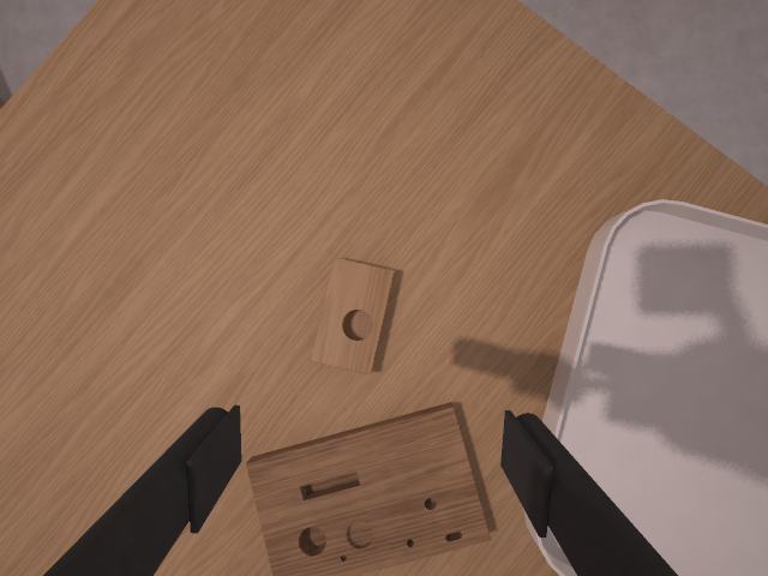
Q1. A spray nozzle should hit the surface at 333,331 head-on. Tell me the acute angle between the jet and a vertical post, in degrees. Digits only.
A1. 0

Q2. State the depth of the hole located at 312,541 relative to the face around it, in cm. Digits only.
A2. 1

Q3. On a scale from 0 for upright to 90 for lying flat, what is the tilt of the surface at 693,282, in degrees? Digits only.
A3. 90

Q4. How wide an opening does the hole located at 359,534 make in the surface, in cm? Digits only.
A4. 2

